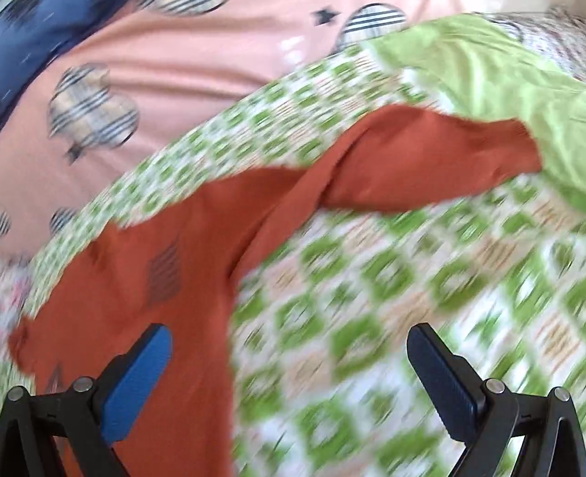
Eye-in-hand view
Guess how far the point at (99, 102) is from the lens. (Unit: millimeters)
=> I'd say 401 mm.
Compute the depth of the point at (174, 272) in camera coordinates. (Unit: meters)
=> It's 0.349 m away.
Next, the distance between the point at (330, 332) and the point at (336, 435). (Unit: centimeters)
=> Estimated: 8.3 cm.
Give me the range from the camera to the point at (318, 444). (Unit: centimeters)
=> Its depth is about 16.0 cm.
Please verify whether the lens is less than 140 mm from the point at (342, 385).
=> No.
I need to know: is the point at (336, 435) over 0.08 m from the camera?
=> Yes.
